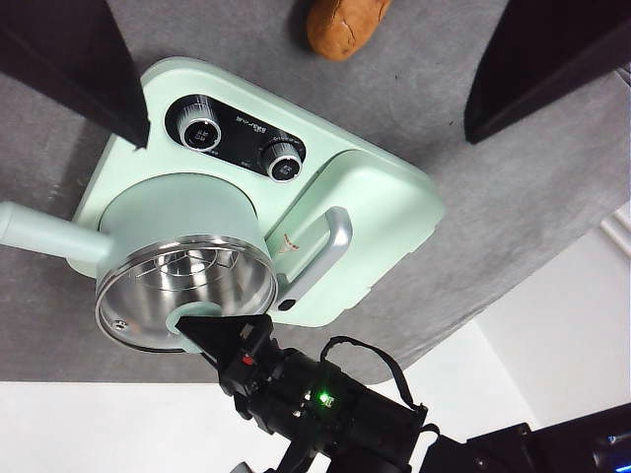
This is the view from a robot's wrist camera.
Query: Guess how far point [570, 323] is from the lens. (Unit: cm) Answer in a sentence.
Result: Point [570, 323] lies at roughly 127.5 cm from the camera.
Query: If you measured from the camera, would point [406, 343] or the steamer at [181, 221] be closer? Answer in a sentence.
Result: Of the two, point [406, 343] and the steamer at [181, 221], the one nearest the camera is the steamer at [181, 221].
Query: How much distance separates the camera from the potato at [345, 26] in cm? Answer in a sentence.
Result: Measured from the camera, the potato at [345, 26] is 35.6 cm away.
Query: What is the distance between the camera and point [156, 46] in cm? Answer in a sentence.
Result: The photo places point [156, 46] at a depth of 37.3 cm.
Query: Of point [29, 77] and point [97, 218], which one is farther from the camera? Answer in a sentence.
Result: In this photo, of point [97, 218] and point [29, 77], the more distant one is point [97, 218].
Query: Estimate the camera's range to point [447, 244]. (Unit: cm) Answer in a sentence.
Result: The distance between the lens and point [447, 244] is 72.3 cm.
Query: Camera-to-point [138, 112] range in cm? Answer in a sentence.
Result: Point [138, 112] is at a depth of 11.4 cm.
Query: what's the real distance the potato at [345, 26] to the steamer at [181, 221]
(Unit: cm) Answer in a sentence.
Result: In the real scene, the potato at [345, 26] and the steamer at [181, 221] are separated by 20.5 cm, point to point.
